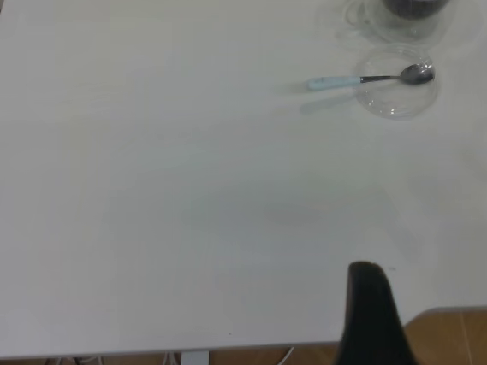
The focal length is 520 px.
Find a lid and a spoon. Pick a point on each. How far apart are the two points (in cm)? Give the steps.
Lid: at (390, 99), depth: about 54.4 cm
Spoon: at (421, 73), depth: about 55.1 cm
Difference in the image plane: about 4.3 cm
Depth difference = 55.1 - 54.4 = 0.7 cm
Total distance = sqrt(difference in the image plane^2 + depth difference^2) = sqrt(4.3^2 + 0.7^2) = 4.4 cm
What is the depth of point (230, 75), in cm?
55.9
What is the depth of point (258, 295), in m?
0.458
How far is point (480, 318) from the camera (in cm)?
117.9
